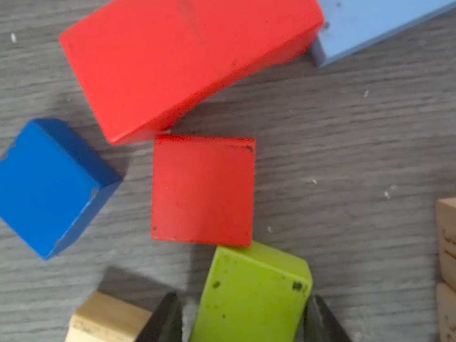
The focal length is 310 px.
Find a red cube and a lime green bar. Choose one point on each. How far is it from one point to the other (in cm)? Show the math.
Red cube: pixel (203, 190), depth ~ 8.9 cm
Lime green bar: pixel (246, 341), depth ~ 8.8 cm
Offset across the image ~ 4.3 cm
Depth offset = 8.9 - 8.8 = 0.1 cm
Straight-line distance = sqrt(offset across the image**2 + depth offset**2) = sqrt(4.3**2 + 0.1**2) = 4.3 cm
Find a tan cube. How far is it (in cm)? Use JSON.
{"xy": [100, 335], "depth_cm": 9.5}
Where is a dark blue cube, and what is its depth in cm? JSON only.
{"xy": [49, 186], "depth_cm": 9.4}
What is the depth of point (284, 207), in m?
0.102
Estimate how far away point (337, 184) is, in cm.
10.0
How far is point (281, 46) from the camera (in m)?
0.074
